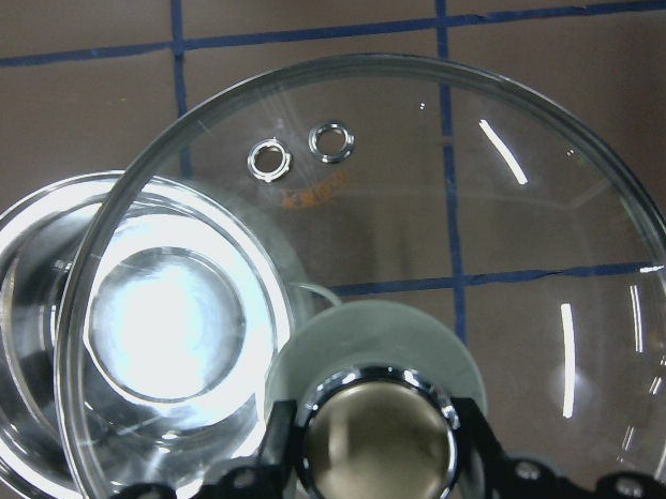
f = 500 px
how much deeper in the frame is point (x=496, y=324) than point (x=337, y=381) My estimate is 12.6 in.
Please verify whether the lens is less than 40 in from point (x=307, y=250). yes
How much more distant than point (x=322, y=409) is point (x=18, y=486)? It's 8.1 in deeper.
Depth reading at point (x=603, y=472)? 17.9 in from the camera.
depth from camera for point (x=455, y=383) About 5.8 in from the camera.
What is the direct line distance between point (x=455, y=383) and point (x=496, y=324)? Looks like 12.9 in.
